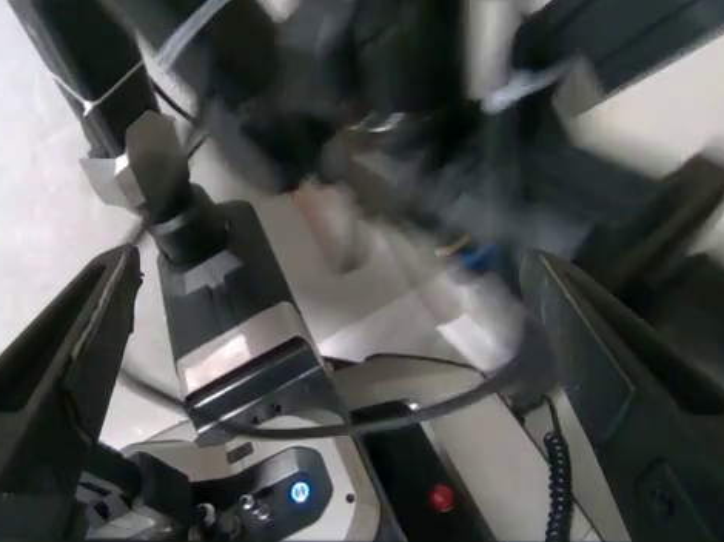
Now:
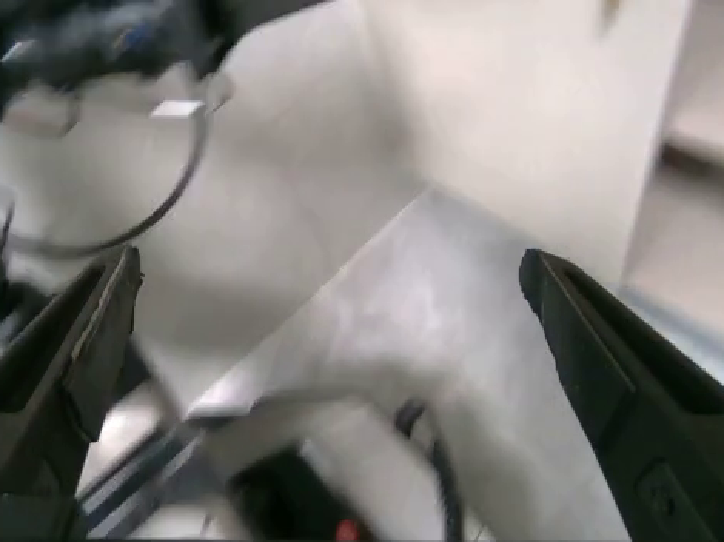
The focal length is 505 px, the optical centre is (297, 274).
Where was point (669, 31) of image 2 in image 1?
out of view
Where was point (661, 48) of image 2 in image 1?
out of view
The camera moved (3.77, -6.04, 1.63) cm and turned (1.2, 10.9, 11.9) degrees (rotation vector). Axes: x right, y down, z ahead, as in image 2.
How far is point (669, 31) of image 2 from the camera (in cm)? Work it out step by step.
Match in image 1: out of view, so can't triangulate
Depth ~ 36.4 cm
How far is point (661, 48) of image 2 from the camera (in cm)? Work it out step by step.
Match in image 1: out of view, so can't triangulate
Depth ~ 37.7 cm
